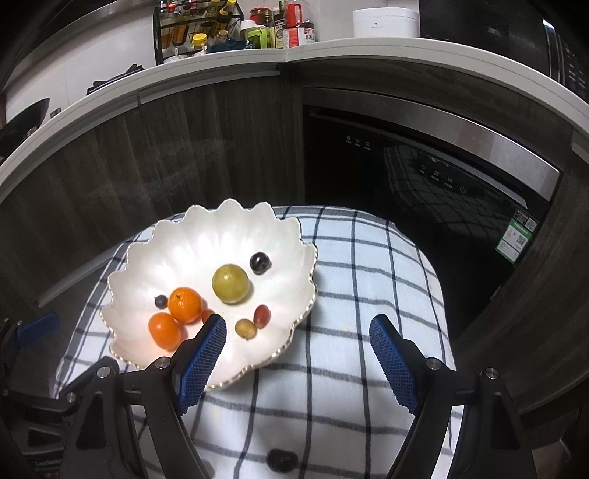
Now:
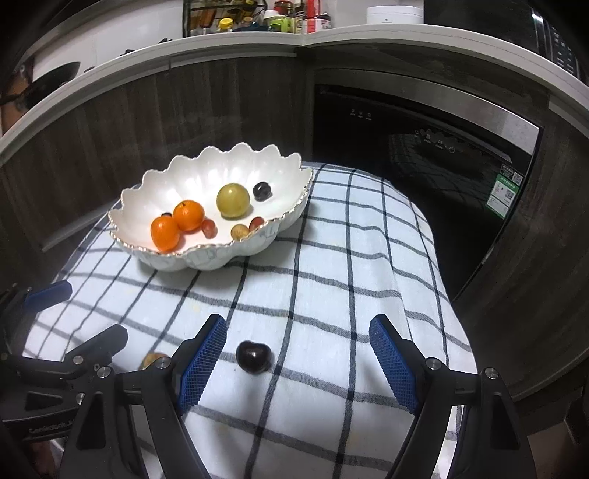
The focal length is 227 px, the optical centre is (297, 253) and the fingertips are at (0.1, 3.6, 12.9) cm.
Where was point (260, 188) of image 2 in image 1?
[258, 261]
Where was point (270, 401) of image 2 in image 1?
out of view
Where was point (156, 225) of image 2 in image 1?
[154, 325]
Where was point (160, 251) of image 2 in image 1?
[162, 349]
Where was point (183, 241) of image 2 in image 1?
[185, 333]
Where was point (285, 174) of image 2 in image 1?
[283, 243]
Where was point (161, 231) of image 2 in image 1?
[160, 334]
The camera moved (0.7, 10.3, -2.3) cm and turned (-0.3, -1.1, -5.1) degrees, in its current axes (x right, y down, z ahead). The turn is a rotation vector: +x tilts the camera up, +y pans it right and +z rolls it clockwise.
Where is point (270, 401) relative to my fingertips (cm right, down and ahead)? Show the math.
Match in image 1: out of view, so can't triangulate
Depth ≈ 14.7 cm
Right of the camera ≈ -2.1 cm
Down from the camera ≈ 11.3 cm
From the fingertips = (right, down, depth) − fingertips = (-2.1, 11.3, 14.7) − (0.1, 3.6, 12.9) = (-2.2, 7.7, 1.8) cm
Between the fingers? no
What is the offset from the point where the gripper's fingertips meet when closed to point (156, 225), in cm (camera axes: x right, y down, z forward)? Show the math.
Match in image 1: (154, 325)
Lens distortion: too large to triangulate
Depth ≈ 23.9 cm
Right of the camera ≈ -17.3 cm
Down from the camera ≈ -3.5 cm
From the fingertips = (right, down, depth) − fingertips = (-17.3, -3.5, 23.9) − (0.1, 3.6, 12.9) = (-17.4, -7.1, 11.0) cm
Between the fingers? no
